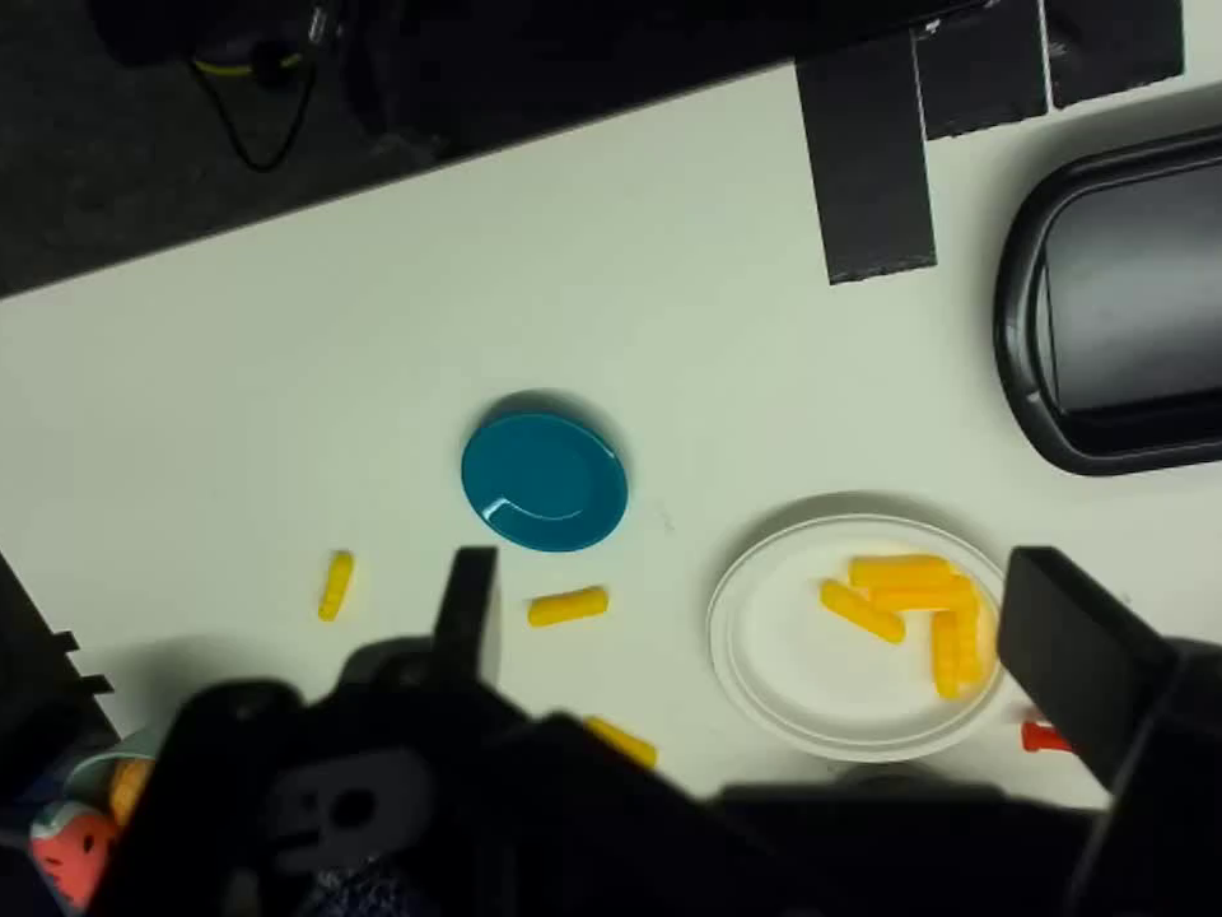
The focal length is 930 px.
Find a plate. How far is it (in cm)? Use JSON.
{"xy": [800, 675], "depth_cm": 58.1}
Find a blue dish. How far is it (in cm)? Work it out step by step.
Position in the image: (542, 478)
Edges: (462, 479), (628, 479)
Size in the image = 628 − 462 = 166 px
True size ≈ 10.0 cm
Distance = focal length × true size ÷ size in the image = 930 × 10.0 ÷ 166 = 56.0 cm
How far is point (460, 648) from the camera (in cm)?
12.4
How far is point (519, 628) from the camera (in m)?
0.62
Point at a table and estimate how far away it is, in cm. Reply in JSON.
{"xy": [169, 382], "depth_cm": 58.1}
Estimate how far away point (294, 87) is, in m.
1.31
